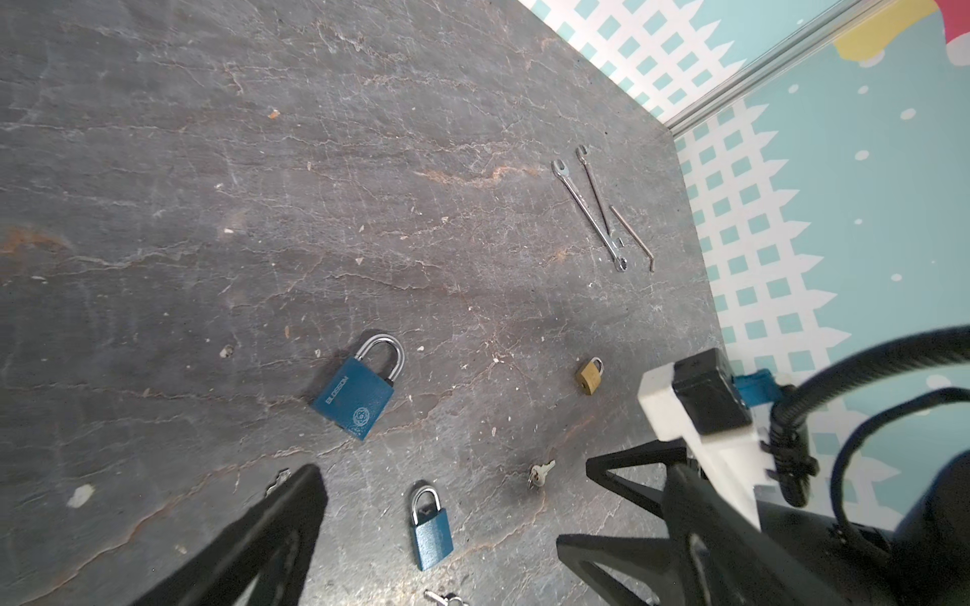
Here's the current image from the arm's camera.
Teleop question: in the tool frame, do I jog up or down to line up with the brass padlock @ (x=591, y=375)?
Down
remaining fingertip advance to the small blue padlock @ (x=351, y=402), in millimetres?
Roughly 97 millimetres
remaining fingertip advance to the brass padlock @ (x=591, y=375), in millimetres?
Roughly 219 millimetres
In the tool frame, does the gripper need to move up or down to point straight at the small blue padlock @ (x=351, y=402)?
Down
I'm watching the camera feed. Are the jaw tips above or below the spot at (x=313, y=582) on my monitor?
Above
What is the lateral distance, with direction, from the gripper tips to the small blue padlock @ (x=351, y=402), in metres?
0.084 metres to the left
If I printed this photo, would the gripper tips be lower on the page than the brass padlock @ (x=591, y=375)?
Yes
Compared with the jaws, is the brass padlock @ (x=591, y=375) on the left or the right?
Right
